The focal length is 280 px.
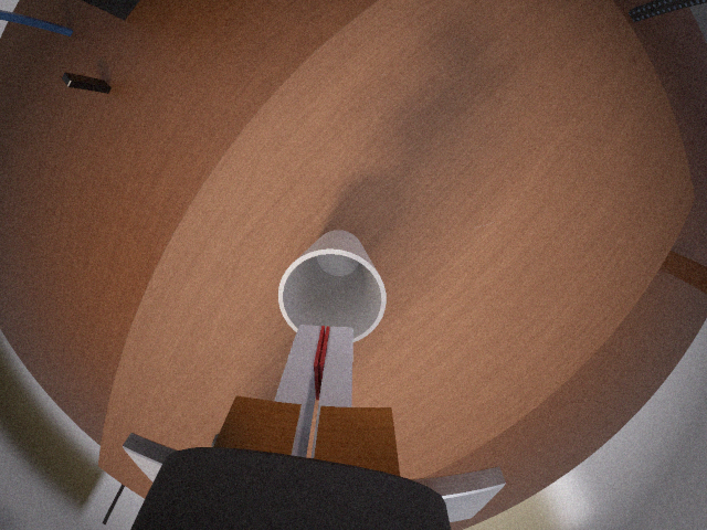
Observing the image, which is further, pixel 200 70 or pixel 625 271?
pixel 200 70

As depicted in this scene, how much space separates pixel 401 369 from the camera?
0.32 meters

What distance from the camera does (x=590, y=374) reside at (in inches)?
57.82

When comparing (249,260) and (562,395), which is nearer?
(249,260)

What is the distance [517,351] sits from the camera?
12.30 inches

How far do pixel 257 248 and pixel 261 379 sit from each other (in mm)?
175

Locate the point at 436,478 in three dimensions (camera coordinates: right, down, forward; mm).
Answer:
(18, 47, 45)

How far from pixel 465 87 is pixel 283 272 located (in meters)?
0.26

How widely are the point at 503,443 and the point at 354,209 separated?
2392mm

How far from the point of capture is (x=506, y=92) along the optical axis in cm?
20.9

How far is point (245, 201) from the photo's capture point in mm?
247

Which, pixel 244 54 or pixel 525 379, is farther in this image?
pixel 244 54

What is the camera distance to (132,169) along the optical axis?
979 millimetres

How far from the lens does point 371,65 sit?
0.20 metres

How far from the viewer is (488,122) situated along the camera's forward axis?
0.725ft

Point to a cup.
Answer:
(334, 286)

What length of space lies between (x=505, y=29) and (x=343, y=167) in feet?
0.79

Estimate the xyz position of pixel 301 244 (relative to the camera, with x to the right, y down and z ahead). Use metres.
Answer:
(-0.051, -0.020, 0.262)
